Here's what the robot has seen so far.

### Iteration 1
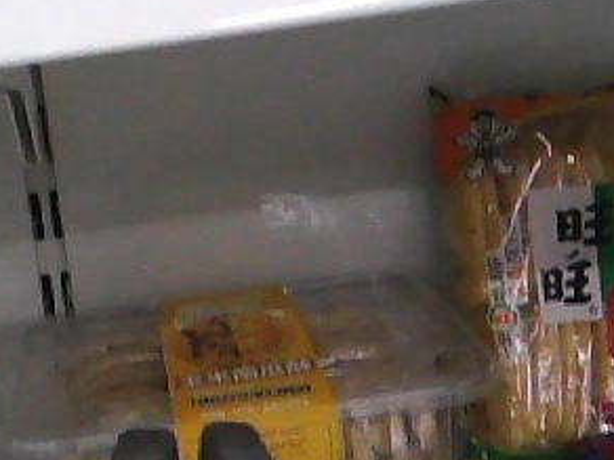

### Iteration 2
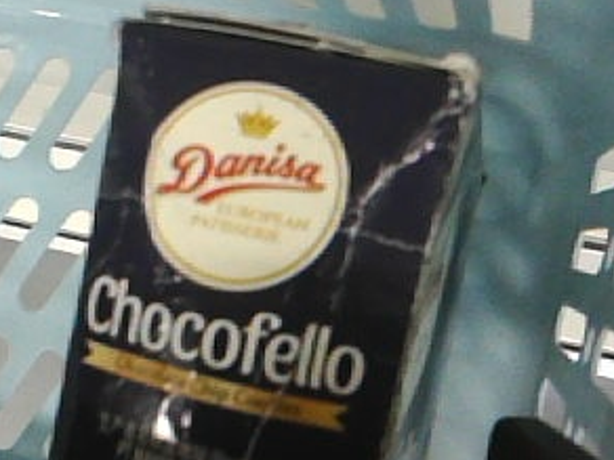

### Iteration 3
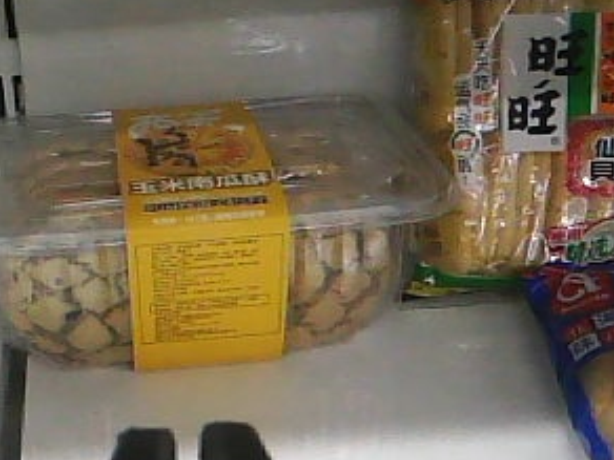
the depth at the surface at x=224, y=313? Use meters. approximately 0.479 m
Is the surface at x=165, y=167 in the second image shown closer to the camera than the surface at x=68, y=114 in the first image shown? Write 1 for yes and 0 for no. 1
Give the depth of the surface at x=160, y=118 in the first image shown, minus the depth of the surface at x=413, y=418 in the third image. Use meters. 0.105 m
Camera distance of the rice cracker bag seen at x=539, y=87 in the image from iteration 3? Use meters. approximately 0.557 m
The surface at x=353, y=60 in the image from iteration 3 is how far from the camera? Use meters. approximately 0.600 m
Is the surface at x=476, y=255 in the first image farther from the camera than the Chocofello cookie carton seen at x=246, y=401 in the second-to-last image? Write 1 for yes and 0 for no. 1
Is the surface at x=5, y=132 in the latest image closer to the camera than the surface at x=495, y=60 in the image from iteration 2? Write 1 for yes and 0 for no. 0
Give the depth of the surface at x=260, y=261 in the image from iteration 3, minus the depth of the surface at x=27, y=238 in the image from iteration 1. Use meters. -0.123 m
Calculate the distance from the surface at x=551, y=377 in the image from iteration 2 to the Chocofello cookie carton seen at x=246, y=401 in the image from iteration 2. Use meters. approximately 0.136 m
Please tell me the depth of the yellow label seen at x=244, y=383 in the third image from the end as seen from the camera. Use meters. approximately 0.483 m
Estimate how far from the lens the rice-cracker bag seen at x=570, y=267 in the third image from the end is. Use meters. approximately 0.572 m
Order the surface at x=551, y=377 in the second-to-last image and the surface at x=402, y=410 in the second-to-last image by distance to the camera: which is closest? the surface at x=402, y=410 in the second-to-last image
